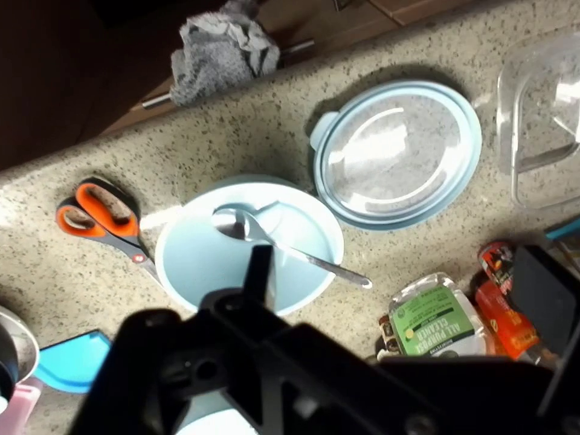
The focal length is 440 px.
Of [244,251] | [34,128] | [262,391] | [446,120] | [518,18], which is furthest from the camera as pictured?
[34,128]

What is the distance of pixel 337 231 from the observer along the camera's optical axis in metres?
0.435

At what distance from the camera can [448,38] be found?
415 mm

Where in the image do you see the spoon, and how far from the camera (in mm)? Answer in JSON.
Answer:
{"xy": [318, 263], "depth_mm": 458}

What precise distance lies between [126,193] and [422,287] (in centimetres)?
40.6

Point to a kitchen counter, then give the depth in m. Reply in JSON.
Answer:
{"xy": [251, 139], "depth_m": 0.450}

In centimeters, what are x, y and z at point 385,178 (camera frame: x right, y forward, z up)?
(11.0, 50.2, 4.5)

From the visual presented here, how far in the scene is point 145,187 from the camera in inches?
18.36

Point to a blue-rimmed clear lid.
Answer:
(396, 154)

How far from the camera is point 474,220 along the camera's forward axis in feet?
1.854

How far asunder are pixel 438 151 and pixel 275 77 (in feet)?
0.658

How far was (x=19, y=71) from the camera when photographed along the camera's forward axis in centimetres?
64.3

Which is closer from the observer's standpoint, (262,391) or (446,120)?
(262,391)

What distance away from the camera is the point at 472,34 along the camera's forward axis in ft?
1.361

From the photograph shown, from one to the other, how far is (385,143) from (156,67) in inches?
15.94

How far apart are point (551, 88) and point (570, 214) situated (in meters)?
0.208

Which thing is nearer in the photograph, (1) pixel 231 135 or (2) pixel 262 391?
(2) pixel 262 391

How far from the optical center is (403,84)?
42.5cm

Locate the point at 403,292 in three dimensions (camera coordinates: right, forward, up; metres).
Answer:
(0.163, 0.628, -0.108)

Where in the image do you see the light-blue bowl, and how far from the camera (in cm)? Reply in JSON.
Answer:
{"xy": [196, 260], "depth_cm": 48.7}

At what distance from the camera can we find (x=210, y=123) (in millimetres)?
434
